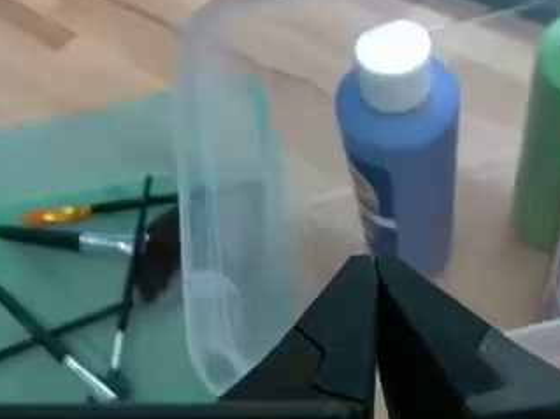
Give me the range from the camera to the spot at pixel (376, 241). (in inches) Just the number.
10.6

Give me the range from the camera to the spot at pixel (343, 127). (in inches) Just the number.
8.7

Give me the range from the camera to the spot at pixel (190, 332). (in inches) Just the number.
7.2

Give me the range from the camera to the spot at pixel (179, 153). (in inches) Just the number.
8.5

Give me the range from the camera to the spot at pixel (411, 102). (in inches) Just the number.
8.0

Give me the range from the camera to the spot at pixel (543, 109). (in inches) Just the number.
8.8

